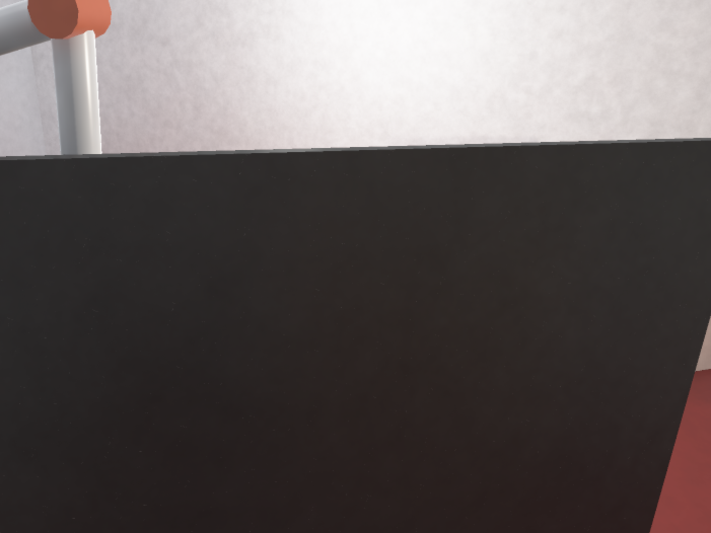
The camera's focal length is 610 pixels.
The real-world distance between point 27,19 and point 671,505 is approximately 210 cm.
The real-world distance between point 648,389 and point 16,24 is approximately 123 cm.
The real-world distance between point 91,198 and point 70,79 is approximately 49 cm.
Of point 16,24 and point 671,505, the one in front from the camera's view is point 16,24.
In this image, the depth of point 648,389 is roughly 105 cm.
